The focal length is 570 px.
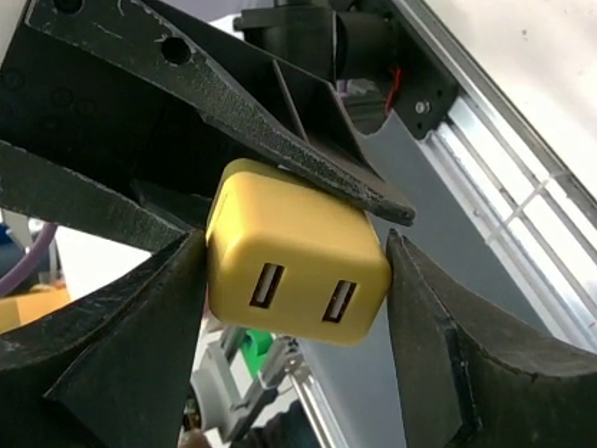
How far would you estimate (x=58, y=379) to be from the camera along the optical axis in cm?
6.7

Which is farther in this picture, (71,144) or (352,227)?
(71,144)

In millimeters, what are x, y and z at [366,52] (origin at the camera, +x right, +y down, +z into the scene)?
(60, -152, 486)

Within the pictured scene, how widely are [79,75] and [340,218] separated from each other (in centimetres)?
9.6

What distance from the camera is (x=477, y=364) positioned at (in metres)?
0.07

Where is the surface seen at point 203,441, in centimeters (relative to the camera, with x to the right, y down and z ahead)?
(-17.5, 39.7, 107.4)

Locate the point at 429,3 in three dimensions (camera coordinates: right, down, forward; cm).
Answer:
(11.5, -19.3, 47.5)

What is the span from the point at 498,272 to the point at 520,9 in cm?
21.2

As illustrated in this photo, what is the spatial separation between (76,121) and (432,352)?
0.14 meters

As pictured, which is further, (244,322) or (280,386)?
(280,386)

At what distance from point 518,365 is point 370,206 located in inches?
3.50

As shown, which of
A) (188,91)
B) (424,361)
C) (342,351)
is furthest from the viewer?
(342,351)

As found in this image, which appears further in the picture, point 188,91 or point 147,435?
point 188,91

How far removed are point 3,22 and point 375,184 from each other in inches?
4.81

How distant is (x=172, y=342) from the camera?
0.374 feet

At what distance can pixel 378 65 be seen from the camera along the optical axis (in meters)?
0.50

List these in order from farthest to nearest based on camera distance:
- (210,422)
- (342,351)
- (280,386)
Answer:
(210,422), (280,386), (342,351)

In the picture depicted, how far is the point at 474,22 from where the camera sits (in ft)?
1.43

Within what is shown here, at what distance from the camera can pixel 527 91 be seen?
40.8cm

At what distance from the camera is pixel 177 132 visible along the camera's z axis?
192mm

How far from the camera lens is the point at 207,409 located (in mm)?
1040

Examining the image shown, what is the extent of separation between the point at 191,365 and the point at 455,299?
0.210ft

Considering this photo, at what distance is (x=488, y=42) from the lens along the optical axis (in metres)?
0.43
